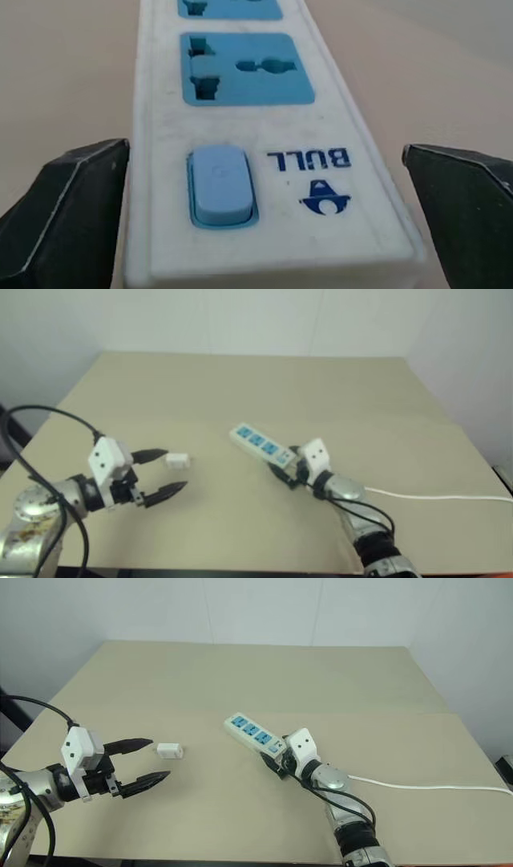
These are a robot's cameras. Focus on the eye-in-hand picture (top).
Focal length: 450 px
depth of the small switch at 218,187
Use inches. 3.5 inches
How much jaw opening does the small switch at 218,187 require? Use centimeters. 1.3 centimeters
